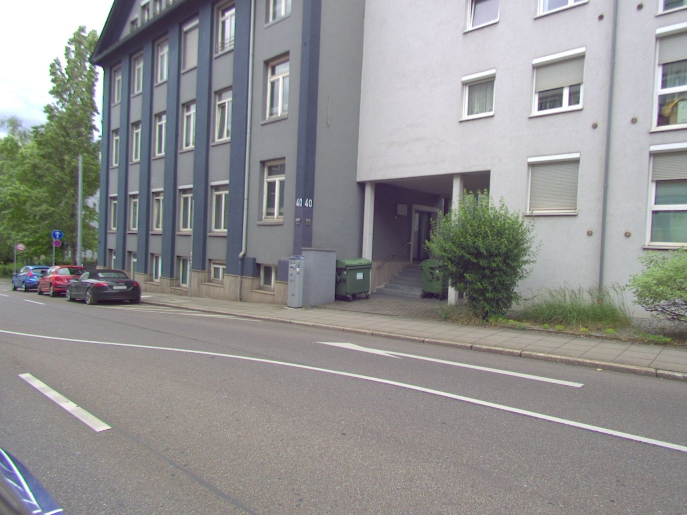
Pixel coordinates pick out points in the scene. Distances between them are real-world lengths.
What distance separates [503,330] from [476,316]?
105 centimetres

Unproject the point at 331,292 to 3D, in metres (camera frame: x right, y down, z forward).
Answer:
(-0.39, 1.17, 15.29)

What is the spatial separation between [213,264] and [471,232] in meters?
12.8

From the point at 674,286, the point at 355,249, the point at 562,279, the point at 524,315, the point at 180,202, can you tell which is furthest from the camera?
the point at 180,202

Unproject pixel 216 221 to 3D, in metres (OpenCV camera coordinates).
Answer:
(-5.63, -1.56, 20.06)

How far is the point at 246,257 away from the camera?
17609 millimetres

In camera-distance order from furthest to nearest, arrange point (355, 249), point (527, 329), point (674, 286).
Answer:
point (355, 249) → point (527, 329) → point (674, 286)

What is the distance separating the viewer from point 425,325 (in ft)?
35.3

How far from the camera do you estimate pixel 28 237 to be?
136ft

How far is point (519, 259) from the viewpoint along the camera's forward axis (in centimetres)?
1039

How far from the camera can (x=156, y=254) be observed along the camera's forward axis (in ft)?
76.3

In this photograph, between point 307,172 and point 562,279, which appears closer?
point 562,279

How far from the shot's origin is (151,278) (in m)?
24.0

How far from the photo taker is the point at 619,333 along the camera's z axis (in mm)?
8602

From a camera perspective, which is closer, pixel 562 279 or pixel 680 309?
pixel 680 309

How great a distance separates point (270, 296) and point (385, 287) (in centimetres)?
485

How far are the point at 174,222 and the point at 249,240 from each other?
248 inches

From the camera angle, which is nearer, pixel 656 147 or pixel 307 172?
pixel 656 147

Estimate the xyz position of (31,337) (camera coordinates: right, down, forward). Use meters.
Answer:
(-6.14, 1.54, 9.15)

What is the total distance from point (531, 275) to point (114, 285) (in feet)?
48.9

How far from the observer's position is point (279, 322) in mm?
12467

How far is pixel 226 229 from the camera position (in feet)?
59.8

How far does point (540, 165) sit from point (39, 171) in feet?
127
